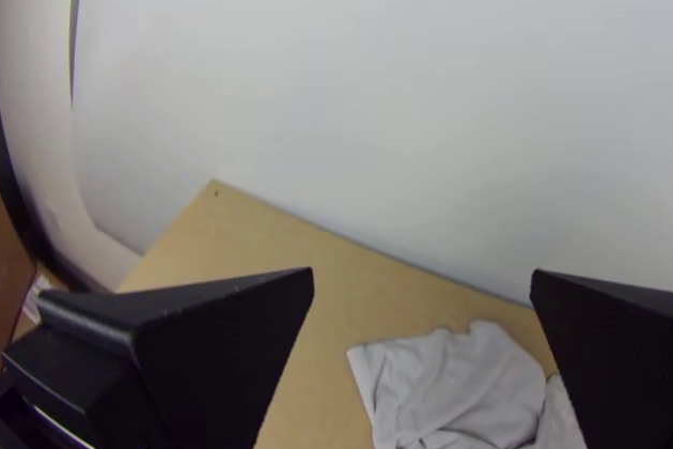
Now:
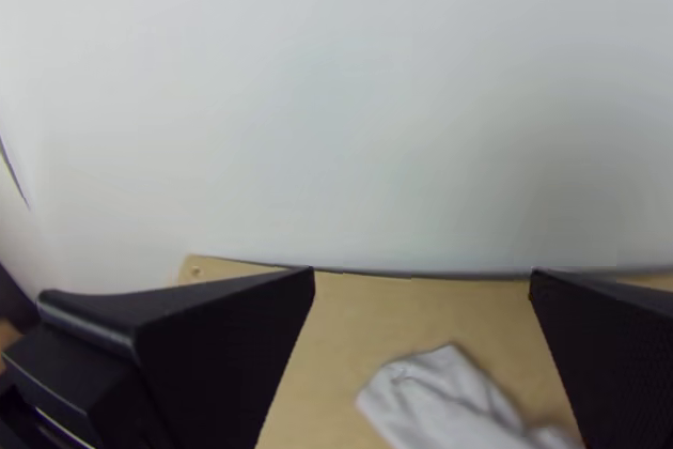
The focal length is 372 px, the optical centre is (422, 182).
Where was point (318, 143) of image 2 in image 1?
[358, 133]
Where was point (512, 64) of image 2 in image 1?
[499, 128]
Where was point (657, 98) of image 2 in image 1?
[591, 182]
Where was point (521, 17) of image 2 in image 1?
[515, 102]
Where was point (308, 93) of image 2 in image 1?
[367, 99]
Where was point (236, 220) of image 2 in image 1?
[271, 165]
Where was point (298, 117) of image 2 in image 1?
[353, 111]
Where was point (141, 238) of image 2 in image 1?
[179, 151]
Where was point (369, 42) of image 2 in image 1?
[418, 83]
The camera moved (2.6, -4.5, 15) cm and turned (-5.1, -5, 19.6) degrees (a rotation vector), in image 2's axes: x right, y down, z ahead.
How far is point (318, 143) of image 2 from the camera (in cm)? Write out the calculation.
In image 1: (358, 133)
Lens distortion: small
With the camera's turn undone = (358, 133) rotated by (5.1, 5, -19.6) degrees = (372, 119)
Shift in x = 372 - 318 = 54 px
Pixels from centre = 372 - 422 = -50 px
Depth = (focal length * move right - pixels from centre * move ahead) / shift = (372 * 2.6 - (-50) * 15) / 54 = (967.2 - (-750)) / 54 = 1717.2 / 54 = 31.8 cm
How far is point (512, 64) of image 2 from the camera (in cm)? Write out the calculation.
In image 1: (499, 128)
Lens distortion: too large to triangulate
Depth by eye ~ 28.0 cm
